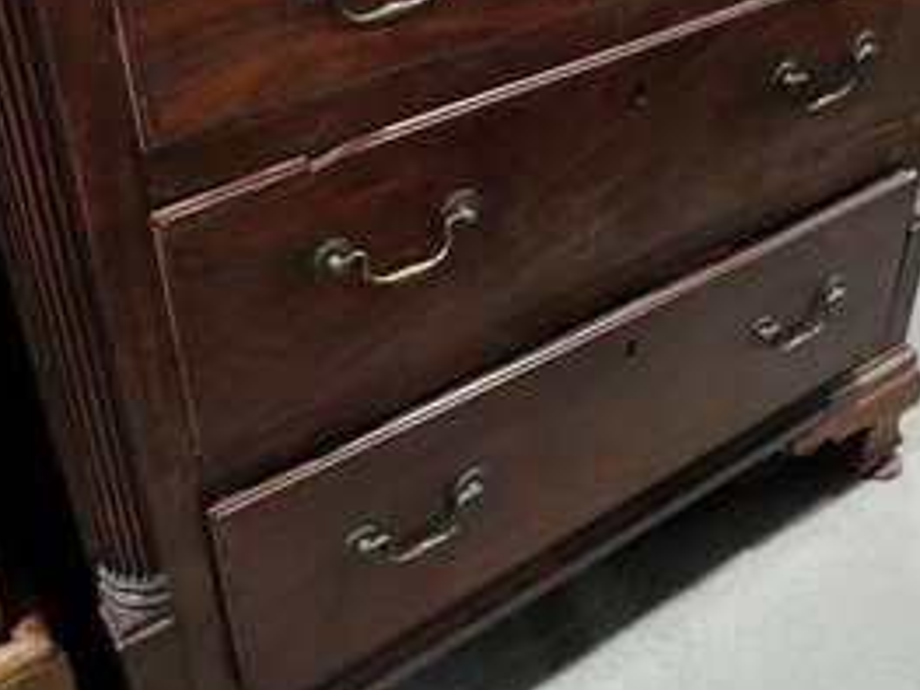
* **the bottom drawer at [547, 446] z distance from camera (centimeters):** 120
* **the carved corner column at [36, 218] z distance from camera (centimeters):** 86
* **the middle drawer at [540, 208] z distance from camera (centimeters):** 107
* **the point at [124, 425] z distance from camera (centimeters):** 95
